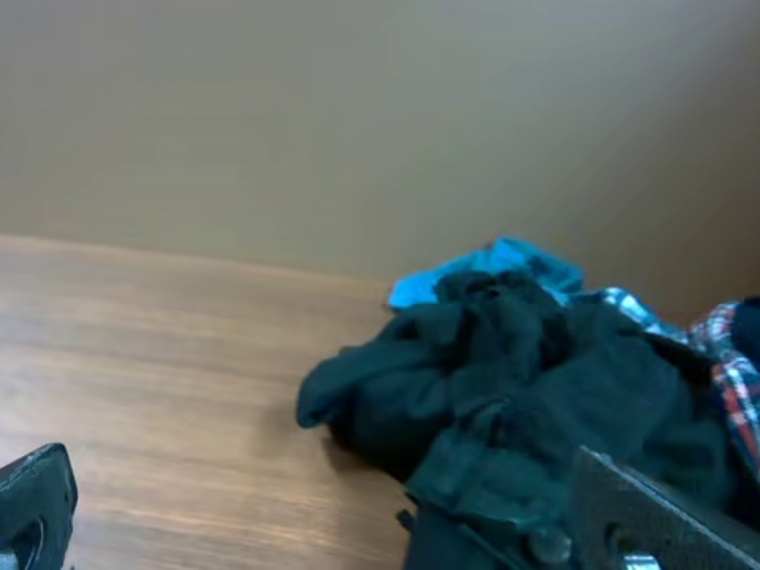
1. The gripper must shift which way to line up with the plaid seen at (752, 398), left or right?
right
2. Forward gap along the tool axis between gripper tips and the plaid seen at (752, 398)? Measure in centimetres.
13.4
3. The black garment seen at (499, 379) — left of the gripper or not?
No
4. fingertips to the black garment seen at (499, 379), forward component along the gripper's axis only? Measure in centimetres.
15.7
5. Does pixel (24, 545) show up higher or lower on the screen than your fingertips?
Lower
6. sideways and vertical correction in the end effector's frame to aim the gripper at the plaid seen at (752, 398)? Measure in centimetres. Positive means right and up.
[20.6, -8.5]
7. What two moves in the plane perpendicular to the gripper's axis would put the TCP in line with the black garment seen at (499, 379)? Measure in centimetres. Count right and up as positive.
[8.8, -8.9]
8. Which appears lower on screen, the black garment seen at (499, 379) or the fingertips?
The fingertips
